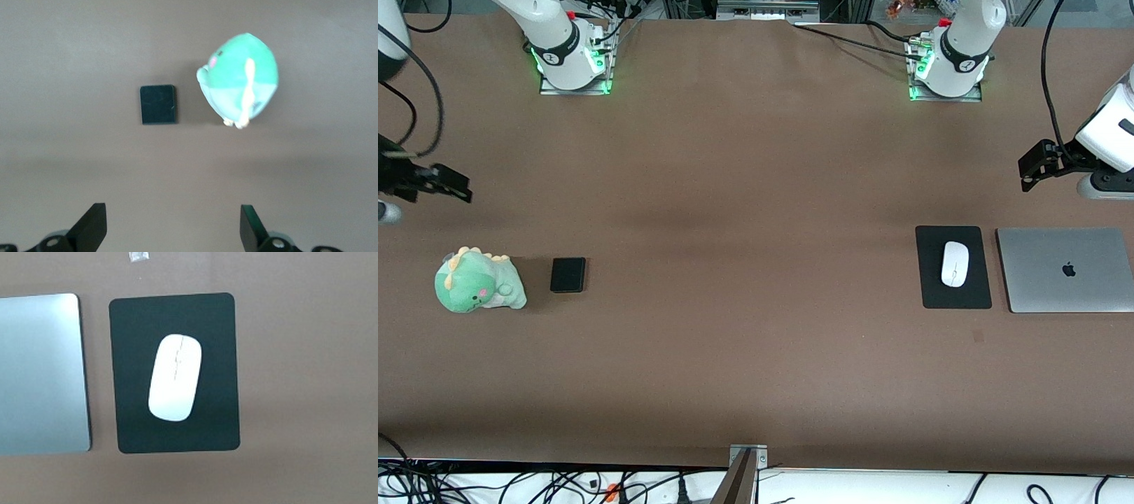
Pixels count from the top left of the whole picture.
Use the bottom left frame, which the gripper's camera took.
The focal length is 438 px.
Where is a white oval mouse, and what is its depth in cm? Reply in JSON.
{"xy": [175, 378], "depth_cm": 55.8}
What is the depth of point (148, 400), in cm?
57.9
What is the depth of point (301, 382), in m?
0.566
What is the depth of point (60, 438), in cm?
58.5
